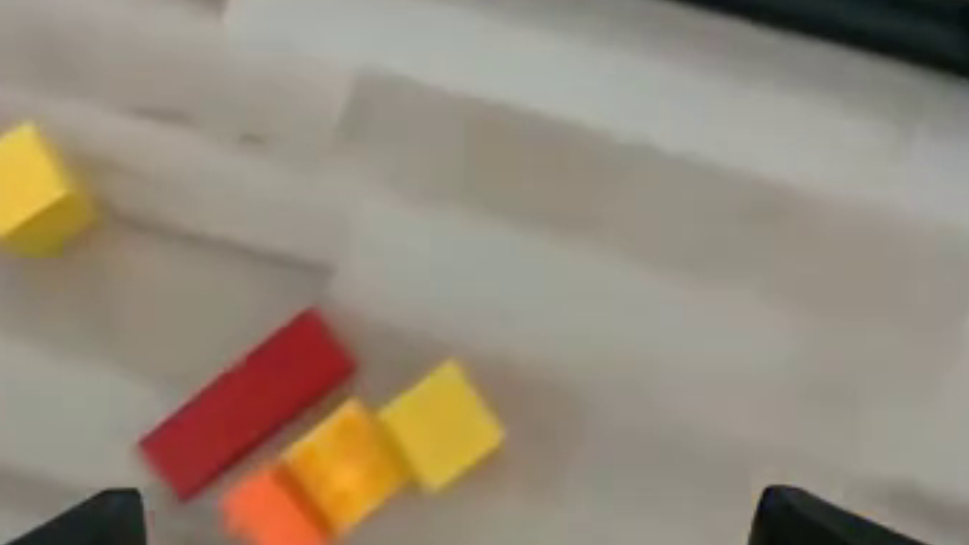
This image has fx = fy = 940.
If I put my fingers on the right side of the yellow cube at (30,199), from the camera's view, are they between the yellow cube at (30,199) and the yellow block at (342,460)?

yes

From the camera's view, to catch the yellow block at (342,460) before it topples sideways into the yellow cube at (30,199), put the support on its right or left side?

left

